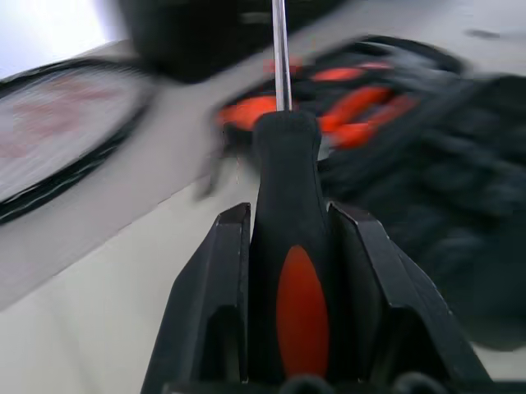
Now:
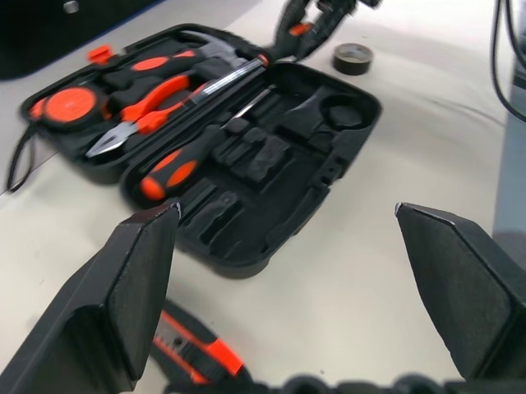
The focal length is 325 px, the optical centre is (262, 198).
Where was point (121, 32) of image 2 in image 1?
[290, 47]
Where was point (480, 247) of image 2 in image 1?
on the gripper
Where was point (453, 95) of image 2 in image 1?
out of view
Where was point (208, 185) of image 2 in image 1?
[424, 216]
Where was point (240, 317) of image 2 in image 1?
out of view
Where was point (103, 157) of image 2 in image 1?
hidden
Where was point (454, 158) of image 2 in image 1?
out of view
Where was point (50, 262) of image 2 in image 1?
hidden
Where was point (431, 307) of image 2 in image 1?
on the gripper
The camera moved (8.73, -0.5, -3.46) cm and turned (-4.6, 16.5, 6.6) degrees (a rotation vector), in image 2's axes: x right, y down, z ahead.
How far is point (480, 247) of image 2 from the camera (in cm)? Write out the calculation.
In image 1: it moves with the camera, so can't triangulate
Estimated depth ≈ 6.9 cm
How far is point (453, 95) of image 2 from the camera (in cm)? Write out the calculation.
In image 1: out of view, so can't triangulate
Estimated depth ≈ 38.5 cm
